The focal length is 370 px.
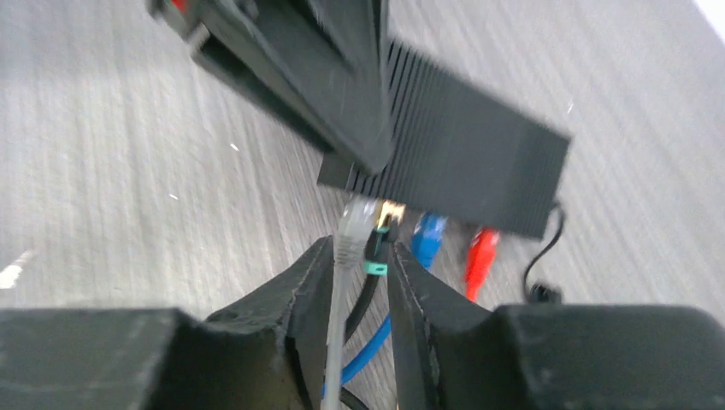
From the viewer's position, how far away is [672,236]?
0.266 metres

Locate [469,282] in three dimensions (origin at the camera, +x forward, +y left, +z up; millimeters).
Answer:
(215, -61, -44)

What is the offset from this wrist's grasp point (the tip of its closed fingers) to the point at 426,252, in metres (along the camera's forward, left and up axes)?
(0.028, -0.033, -0.005)

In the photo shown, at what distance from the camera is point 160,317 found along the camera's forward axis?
0.113 feet

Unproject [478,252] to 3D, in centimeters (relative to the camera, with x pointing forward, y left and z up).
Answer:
(21.4, -6.6, -2.7)

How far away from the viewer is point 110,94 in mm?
221

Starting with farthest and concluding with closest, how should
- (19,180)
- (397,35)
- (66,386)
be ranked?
(397,35) > (19,180) > (66,386)

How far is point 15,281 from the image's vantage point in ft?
0.586

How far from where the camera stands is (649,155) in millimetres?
289

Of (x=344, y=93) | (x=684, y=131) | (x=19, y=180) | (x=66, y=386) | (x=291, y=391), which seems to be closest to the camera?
(x=66, y=386)

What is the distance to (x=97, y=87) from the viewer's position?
0.725 feet

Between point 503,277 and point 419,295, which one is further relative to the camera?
point 503,277

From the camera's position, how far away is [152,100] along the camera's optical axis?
0.738 feet

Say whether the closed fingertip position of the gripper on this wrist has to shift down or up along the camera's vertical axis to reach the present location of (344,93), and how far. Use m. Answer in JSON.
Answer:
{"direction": "up", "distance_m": 0.056}

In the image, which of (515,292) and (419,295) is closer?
(419,295)

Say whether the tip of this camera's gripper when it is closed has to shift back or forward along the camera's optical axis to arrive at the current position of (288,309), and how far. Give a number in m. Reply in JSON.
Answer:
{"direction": "back", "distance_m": 0.071}

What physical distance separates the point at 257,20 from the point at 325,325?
99 mm

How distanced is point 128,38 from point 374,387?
261 millimetres

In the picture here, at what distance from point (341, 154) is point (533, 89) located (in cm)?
21.7

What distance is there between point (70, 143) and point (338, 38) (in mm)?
181

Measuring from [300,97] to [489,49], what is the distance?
0.761 feet

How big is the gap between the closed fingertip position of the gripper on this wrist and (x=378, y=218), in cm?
1.8

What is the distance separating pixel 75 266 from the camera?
186mm

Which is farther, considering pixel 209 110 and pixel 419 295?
pixel 209 110

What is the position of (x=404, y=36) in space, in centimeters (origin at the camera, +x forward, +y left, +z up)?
(28.3, -3.1, 13.1)

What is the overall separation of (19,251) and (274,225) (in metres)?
0.125

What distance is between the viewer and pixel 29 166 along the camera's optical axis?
0.649 feet
